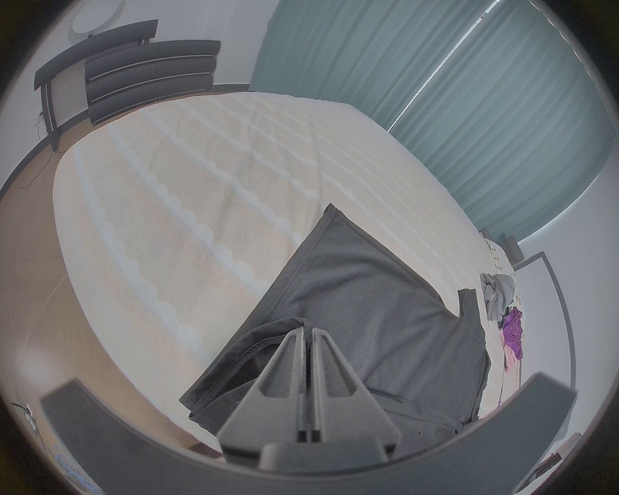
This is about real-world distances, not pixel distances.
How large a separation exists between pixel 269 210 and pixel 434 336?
0.325m

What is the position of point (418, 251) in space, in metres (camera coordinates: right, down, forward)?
(0.234, 0.007, 0.318)

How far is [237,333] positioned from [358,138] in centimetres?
67.7

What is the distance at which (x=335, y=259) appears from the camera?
0.681 ft

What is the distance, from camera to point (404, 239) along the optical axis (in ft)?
1.025

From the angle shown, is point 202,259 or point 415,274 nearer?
point 202,259

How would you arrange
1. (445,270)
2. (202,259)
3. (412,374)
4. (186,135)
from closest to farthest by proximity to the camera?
(202,259)
(412,374)
(186,135)
(445,270)

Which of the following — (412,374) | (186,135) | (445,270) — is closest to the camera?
(412,374)

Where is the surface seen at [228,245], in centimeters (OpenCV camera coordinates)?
(-8.4, -0.2, 16.3)

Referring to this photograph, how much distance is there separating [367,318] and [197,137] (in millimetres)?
374

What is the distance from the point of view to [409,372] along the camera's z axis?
6.69 inches

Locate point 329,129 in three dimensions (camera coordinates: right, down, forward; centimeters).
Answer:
(6.4, -36.9, 45.2)

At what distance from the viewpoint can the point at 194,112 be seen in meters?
0.242

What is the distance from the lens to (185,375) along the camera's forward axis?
96mm

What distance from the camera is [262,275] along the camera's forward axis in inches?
6.54

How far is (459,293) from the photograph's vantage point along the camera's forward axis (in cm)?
32.4

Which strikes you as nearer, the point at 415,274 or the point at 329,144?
the point at 415,274

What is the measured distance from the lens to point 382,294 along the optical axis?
0.699 ft

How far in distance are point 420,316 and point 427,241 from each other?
21.7 centimetres

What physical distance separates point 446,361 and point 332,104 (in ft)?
3.583

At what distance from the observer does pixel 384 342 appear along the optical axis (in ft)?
0.586

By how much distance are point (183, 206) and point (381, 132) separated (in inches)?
43.34

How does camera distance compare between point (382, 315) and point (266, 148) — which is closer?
point (382, 315)
